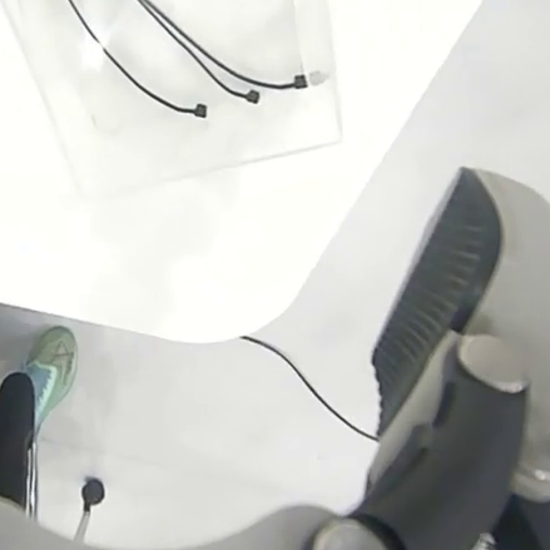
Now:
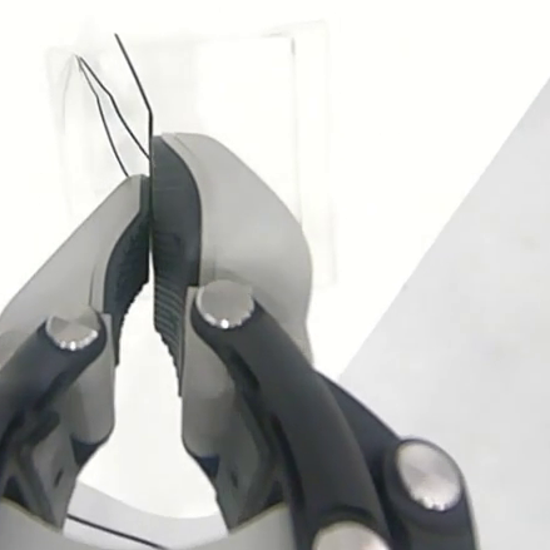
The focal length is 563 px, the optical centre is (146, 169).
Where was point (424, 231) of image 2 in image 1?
[434, 48]
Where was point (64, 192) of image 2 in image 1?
[40, 75]
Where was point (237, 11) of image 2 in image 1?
out of view
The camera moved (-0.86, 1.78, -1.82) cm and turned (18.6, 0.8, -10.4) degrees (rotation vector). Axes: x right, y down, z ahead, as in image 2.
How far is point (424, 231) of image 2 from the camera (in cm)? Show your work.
Same point in image 1: (434, 48)
Lens distortion: small
Corrected for the turn = (434, 48) rotated by (-18.6, -0.8, 10.4) degrees = (424, 285)
Shift in y = 285 - 231 = 54 px
Pixels from centre = 285 - 169 = 116 px
Depth = (focal length * move down - pixels from centre * move ahead) / shift = (563 * 1.78 - 116 * (-1.82)) / 54 = (1002.14 - (-211.12)) / 54 = 1213.26 / 54 = 22.5 cm
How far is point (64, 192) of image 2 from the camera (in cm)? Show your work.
Same point in image 1: (40, 75)
Lens distortion: small
Corrected for the turn = (40, 75) rotated by (-18.6, -0.8, 10.4) degrees = (35, 240)
Shift in y = 240 - 192 = 48 px
Pixels from centre = 240 - 169 = 71 px
Depth = (focal length * move down - pixels from centre * move ahead) / shift = (563 * 1.78 - 71 * (-1.82)) / 48 = (1002.14 - (-129.22)) / 48 = 1131.36 / 48 = 23.6 cm
